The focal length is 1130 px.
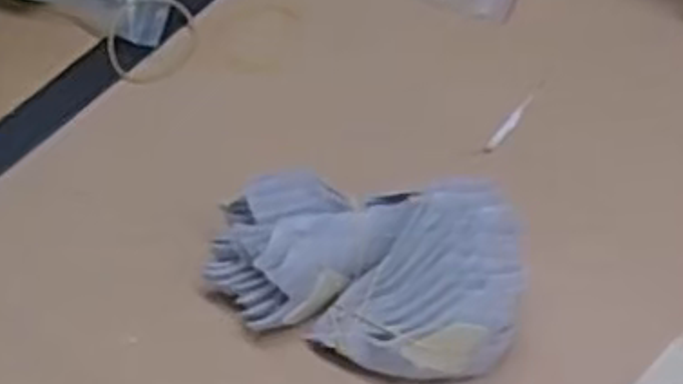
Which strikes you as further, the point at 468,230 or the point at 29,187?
the point at 29,187

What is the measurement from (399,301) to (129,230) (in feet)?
0.47

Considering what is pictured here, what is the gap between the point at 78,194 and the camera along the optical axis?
52.6 cm

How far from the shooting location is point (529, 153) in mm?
509

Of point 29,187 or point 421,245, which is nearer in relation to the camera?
point 421,245

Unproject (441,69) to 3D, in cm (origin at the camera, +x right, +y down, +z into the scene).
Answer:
(4.8, -5.9, 54.8)

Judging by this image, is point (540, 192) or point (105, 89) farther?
point (105, 89)

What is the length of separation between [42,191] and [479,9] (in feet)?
0.74

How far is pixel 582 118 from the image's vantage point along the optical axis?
0.52 meters

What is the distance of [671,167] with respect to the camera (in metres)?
0.49

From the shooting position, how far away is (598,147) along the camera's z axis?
504mm

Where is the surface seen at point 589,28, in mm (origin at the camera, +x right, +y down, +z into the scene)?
(121, -80, 546)

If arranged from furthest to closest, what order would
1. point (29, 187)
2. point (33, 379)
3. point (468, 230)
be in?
point (29, 187) → point (33, 379) → point (468, 230)

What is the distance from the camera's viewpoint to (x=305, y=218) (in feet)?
1.48

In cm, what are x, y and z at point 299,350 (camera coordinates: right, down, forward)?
(-1.7, 6.5, 46.6)

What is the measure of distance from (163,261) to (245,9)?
0.15 metres

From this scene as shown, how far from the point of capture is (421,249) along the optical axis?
1.440 feet

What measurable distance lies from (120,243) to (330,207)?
0.350 feet

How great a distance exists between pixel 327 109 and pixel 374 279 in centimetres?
12.3

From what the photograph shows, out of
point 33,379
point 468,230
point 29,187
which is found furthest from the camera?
point 29,187

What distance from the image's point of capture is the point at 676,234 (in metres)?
0.47

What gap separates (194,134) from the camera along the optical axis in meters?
0.54

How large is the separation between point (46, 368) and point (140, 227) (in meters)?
0.08
